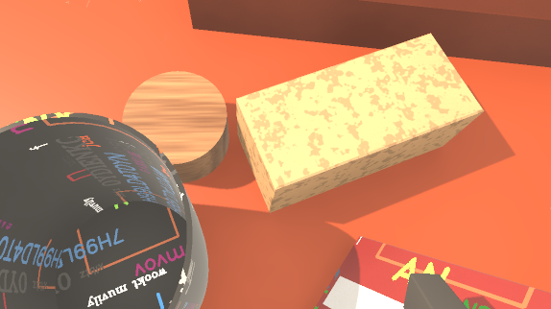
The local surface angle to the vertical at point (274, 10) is 0°.
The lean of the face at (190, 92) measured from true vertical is 90°.
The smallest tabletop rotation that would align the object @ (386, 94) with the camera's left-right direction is 23°.
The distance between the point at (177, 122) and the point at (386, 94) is 9.0 centimeters.
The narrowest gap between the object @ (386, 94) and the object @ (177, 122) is 0.4 centimeters.
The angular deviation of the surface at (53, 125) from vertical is 0°.
